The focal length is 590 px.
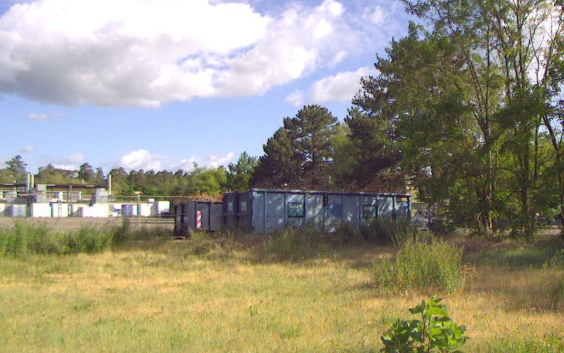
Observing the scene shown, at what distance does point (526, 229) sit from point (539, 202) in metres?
1.22

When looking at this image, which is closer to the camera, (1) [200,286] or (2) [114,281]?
(1) [200,286]

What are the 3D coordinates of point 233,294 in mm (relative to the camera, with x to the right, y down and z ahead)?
(-712, 1721, 9035)

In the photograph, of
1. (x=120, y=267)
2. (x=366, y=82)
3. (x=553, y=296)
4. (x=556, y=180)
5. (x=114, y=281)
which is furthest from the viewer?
(x=366, y=82)

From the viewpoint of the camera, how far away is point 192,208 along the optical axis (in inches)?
1018

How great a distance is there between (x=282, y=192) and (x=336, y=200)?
2.11m

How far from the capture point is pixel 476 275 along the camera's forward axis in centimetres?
1095

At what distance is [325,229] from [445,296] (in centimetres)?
993

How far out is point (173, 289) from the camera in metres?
9.96

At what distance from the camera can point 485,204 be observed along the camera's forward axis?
1636 cm

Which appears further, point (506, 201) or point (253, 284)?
point (506, 201)

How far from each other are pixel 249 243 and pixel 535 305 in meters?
9.59

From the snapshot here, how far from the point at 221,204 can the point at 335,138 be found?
53.6 metres

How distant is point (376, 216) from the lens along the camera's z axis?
1864cm

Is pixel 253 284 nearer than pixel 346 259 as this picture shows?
Yes

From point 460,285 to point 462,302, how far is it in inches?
43.0

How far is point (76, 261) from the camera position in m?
13.5

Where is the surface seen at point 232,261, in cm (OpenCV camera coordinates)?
(-106, 181, 1319)

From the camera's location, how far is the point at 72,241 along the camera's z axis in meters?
15.5

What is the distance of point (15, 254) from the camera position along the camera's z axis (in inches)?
577

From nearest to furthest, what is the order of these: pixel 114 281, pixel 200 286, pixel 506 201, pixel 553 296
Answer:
pixel 553 296 → pixel 200 286 → pixel 114 281 → pixel 506 201

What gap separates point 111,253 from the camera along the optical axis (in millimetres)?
14933

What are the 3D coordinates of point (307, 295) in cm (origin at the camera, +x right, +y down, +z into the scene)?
(42, 182, 933)
